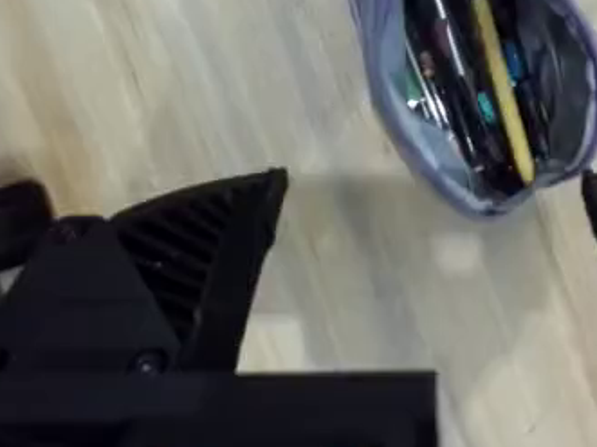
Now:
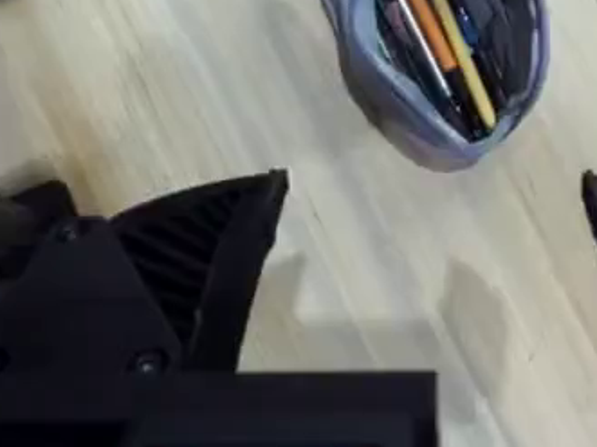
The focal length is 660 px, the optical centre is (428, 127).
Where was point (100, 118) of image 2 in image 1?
[84, 112]
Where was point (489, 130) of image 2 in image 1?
[525, 184]
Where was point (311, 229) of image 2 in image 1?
[305, 266]
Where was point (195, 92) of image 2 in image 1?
[192, 94]
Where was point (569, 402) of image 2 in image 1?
out of view
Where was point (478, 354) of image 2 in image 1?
[472, 417]
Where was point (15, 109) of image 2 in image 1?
out of view
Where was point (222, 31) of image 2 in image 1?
[229, 25]
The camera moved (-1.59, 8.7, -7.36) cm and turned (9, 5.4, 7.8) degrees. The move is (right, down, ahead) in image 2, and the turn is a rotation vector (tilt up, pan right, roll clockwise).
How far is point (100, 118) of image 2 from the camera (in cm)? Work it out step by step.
In image 1: (84, 112)
Lens distortion: small
Without the rotation = (84, 112) rotated by (-9, -5.4, -7.8) degrees = (3, 273)
Disparity in y = 273 - 118 = 155 px
Pixels from centre = 273 - 127 = 146 px
Depth = (focal length · move down - pixels from centre · move ahead) / disparity = (660 · 8.7 - 146 · (-7.36)) / 155 = (5742 - (-1074.56)) / 155 = 6816.56 / 155 = 44.0 cm
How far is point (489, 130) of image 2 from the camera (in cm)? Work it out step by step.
In image 1: (525, 184)
Lens distortion: small
Without the rotation = (525, 184) rotated by (-9, -5.4, -7.8) degrees = (478, 280)
Disparity in y = 280 - 130 = 150 px
Pixels from centre = 280 - 127 = 153 px
Depth = (focal length · move down - pixels from centre · move ahead) / disparity = (660 · 8.7 - 153 · (-7.36)) / 150 = (5742 - (-1126.08)) / 150 = 6868.08 / 150 = 45.8 cm
